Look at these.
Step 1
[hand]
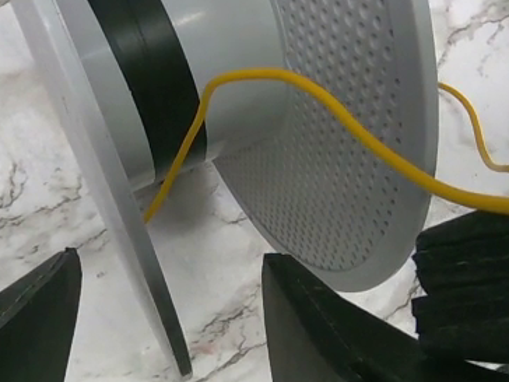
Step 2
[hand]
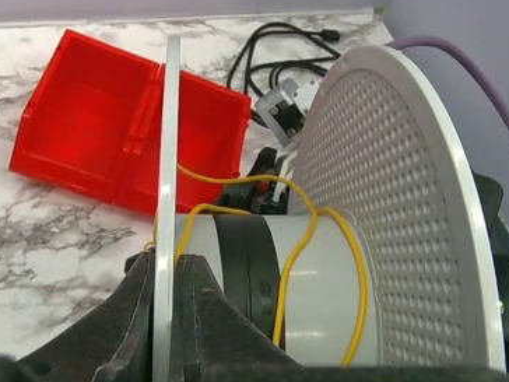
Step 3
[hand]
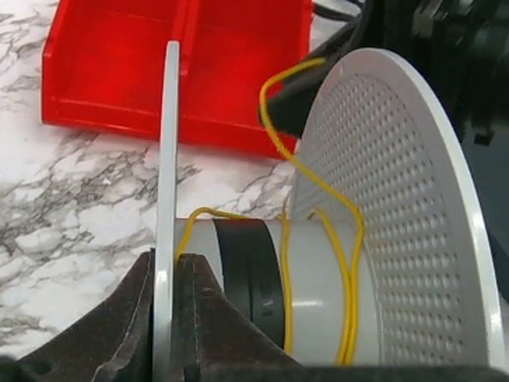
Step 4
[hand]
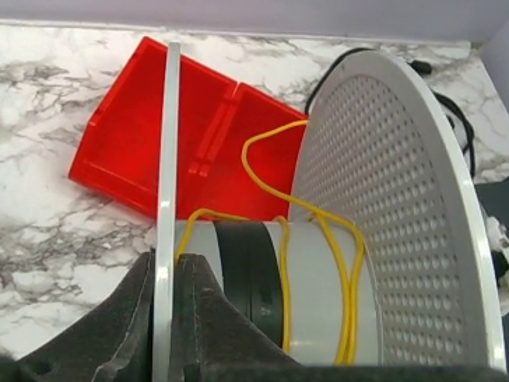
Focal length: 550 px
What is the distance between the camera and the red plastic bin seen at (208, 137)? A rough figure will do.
582 mm.
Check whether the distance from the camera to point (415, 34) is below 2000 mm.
Yep.
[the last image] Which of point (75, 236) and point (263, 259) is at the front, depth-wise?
Point (263, 259).
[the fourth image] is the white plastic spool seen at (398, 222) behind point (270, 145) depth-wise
Nope.
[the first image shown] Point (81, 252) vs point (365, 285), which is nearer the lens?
Point (365, 285).
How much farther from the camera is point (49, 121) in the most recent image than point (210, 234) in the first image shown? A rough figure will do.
322 mm.
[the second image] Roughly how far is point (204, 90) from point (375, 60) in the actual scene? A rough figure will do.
524 mm.
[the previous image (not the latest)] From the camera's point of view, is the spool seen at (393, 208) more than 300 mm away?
Nope.
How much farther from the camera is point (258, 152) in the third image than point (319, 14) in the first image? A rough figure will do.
397 mm.
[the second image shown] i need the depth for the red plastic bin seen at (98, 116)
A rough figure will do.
682 mm.
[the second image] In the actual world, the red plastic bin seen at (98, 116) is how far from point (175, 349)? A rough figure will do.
637 mm.
